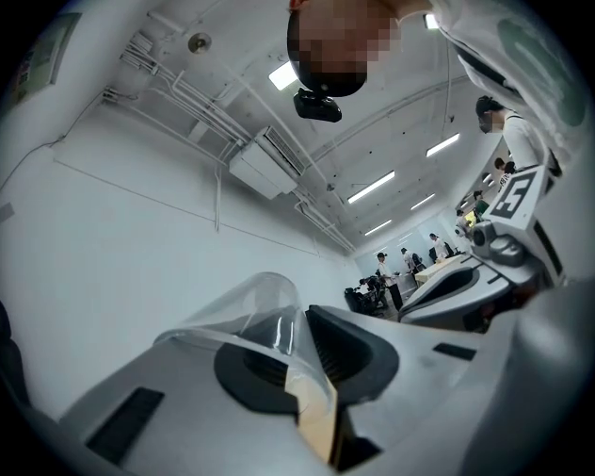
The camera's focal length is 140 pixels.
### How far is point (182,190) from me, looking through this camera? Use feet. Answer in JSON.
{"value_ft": 3.8}

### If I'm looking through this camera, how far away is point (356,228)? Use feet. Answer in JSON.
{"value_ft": 19.5}

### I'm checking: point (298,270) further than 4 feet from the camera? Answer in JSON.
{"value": true}

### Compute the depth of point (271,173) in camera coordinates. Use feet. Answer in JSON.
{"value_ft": 6.3}

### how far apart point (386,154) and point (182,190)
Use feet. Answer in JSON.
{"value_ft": 14.0}

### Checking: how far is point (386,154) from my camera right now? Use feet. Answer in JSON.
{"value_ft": 9.9}

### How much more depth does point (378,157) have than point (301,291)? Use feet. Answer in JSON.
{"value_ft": 3.2}

